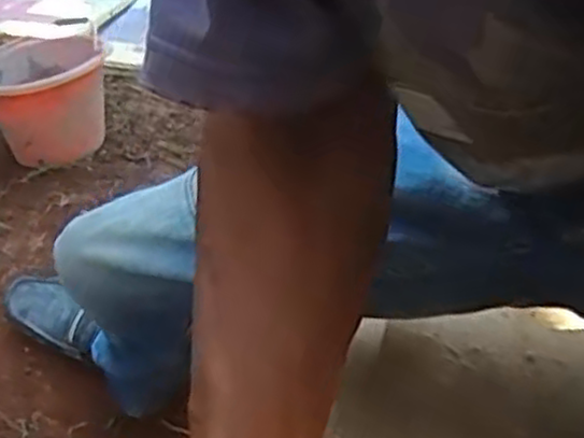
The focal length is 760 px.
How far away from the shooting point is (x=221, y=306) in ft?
0.979

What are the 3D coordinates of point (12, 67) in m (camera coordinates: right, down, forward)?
(-0.586, -0.319, 1.517)

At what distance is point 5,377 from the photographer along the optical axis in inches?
38.02

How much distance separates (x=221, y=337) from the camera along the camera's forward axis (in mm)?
291

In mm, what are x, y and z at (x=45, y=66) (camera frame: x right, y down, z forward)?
(-517, -322, 1536)

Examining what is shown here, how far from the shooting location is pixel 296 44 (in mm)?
266

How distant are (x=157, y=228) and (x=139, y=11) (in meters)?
1.979

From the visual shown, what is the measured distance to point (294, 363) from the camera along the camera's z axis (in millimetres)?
285

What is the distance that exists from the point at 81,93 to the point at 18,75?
228 millimetres

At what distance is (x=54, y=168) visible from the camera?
1.392 metres

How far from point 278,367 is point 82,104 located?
3.911 ft

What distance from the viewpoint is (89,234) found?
22.64 inches

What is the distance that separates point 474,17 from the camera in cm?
19.9

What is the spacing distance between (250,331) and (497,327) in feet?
1.206

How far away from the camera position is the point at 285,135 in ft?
0.997

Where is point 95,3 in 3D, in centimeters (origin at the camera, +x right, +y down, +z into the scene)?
(-63.8, -70.6, 239.4)

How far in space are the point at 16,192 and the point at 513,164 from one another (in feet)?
3.816
